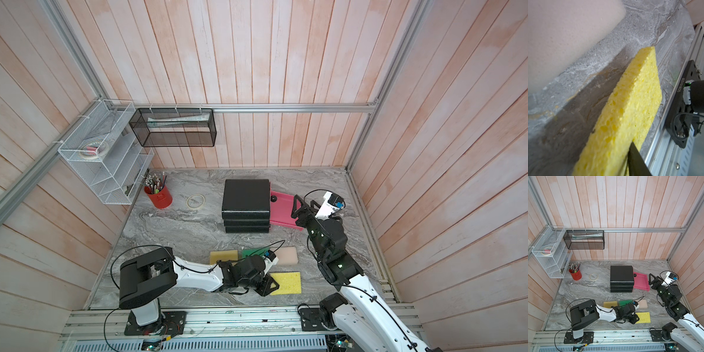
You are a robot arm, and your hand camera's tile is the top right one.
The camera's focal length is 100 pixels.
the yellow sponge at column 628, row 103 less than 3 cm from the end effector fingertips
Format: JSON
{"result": false}

